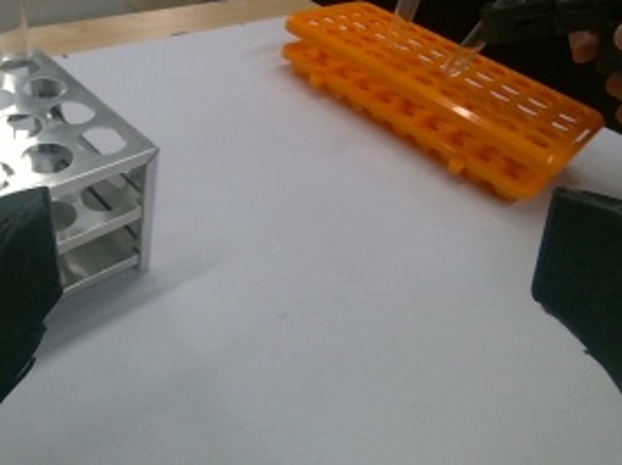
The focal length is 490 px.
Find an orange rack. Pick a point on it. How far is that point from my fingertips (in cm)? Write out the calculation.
Where the fingertips would meet: pixel (287, 204), depth ≈ 11.2 cm
Orange rack: pixel (504, 129), depth ≈ 33.3 cm
Forward = object depth − fingertip depth = 33.3 − 11.2 = 22.1 cm
Right of the fingertips ≈ 16.8 cm
Down from the fingertips ≈ -4.8 cm
Distance = √(forward² + right² + down²) = √(22.1² + 16.8² + (-4.8)²) = 28.2 cm
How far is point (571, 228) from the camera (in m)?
0.084
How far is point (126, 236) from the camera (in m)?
0.236
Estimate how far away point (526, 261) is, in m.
0.305
